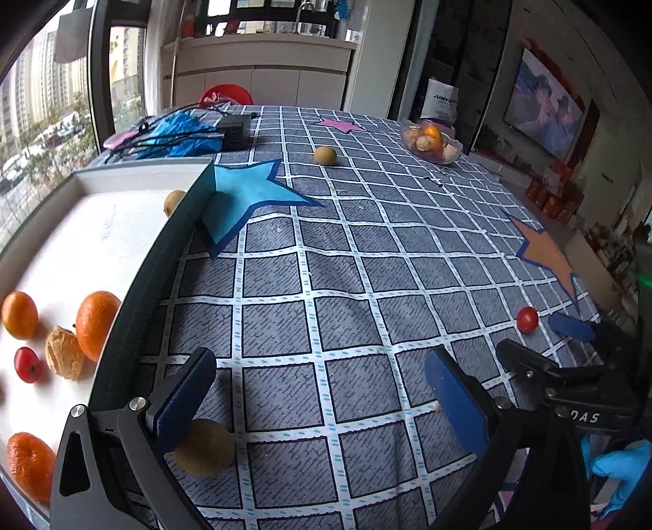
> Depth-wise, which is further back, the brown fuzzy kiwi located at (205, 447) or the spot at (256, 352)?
The spot at (256, 352).
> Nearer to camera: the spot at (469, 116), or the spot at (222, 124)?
The spot at (222, 124).
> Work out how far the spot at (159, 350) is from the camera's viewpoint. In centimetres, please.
11 centimeters.
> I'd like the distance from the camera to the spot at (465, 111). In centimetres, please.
155 centimeters.
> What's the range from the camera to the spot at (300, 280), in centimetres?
16 centimeters.
